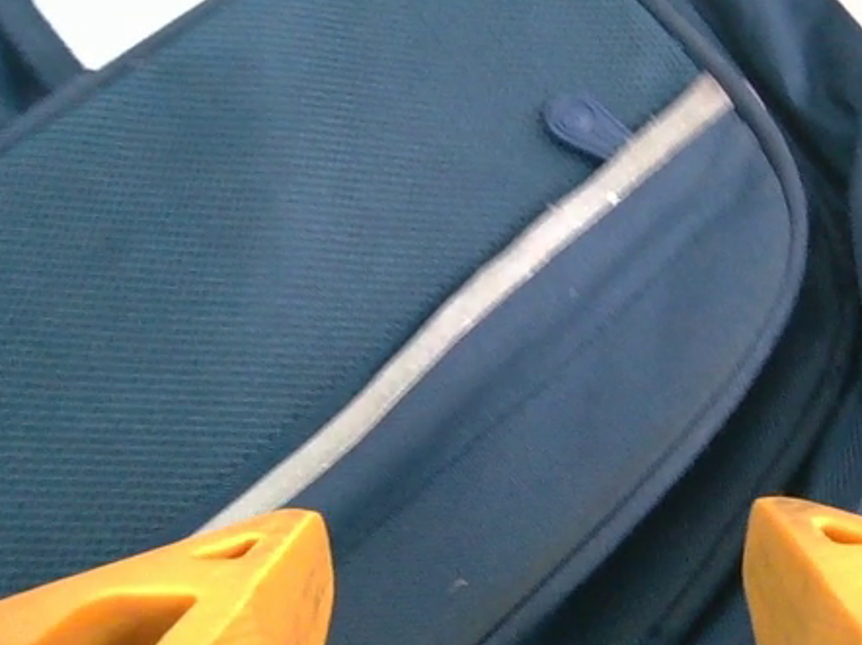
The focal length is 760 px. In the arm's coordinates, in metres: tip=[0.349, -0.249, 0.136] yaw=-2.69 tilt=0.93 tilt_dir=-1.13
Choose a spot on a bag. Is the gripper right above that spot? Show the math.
Bag: pixel (435, 197)
Where the gripper would land: (523, 575)
Offset right in the picture ≈ -0.022 m
Offset up in the picture ≈ 0.082 m
Picture right, in the arm's axes = (cos(yaw), sin(yaw)) = (cos(-2.69), sin(-2.69)) = (-0.900, -0.436)
Picture up, in the arm's axes = (-sin(yaw), cos(yaw)) = (0.436, -0.900)
Move = offset right × picture right + offset up × picture up = -0.022 × (-0.900, -0.436) + 0.082 × (0.436, -0.900) = (0.056, -0.064) m
New position = tip + move = (0.349, -0.249) + (0.056, -0.064) = (0.405, -0.313) m
Distance to move = √(0.056² + (-0.064)²) = 0.085 m
Lined up (within 0.02 m)? 0.085 ≥ 0.02, so no
